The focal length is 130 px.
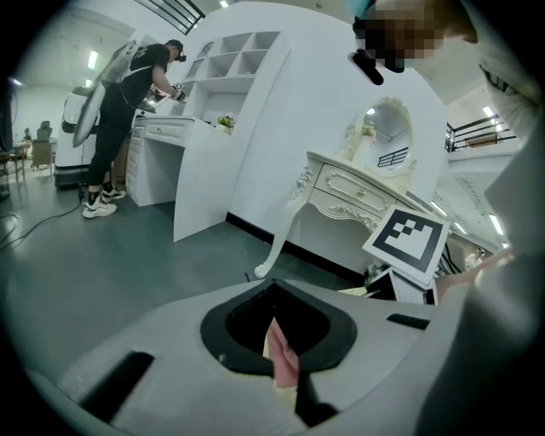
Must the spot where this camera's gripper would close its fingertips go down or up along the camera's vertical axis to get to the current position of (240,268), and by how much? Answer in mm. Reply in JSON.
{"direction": "down", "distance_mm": 289}

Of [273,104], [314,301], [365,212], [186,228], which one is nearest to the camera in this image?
[314,301]

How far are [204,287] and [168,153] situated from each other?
1.118m

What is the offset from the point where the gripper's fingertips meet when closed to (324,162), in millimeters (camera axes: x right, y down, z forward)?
(229, -288, 412)

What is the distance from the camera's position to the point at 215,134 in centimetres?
66.1

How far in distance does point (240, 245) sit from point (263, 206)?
388 millimetres

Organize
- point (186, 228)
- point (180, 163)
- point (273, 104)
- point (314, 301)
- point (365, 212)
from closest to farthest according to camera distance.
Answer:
point (314, 301)
point (365, 212)
point (186, 228)
point (273, 104)
point (180, 163)

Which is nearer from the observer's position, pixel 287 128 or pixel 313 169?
pixel 313 169

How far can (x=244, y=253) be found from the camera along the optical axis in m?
0.911

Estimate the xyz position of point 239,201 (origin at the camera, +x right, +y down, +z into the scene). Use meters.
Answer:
(-0.299, -0.125, 1.167)

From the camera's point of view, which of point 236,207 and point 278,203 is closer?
point 278,203

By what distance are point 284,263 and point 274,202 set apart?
0.511 m

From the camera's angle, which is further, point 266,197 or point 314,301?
point 266,197

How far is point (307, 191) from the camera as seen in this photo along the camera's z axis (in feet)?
1.905

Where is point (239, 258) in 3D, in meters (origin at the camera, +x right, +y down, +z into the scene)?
(-0.221, 0.302, 0.841)

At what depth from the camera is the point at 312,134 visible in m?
0.866

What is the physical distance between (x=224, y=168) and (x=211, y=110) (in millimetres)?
821

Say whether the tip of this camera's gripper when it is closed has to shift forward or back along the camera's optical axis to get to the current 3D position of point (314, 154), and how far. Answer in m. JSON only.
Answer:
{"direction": "forward", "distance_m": 0.408}

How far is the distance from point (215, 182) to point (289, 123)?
74.9cm

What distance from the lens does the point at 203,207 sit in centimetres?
86.8

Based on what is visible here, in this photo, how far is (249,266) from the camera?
801 mm

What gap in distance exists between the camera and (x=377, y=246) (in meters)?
0.090

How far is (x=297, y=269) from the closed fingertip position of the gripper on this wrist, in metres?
0.934

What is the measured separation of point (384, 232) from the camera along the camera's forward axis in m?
0.093

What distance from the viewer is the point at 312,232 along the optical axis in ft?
3.410

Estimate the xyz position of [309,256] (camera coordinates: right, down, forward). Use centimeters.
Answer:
(33.5, 37.3, 107.5)

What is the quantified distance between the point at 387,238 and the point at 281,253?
103.6 cm
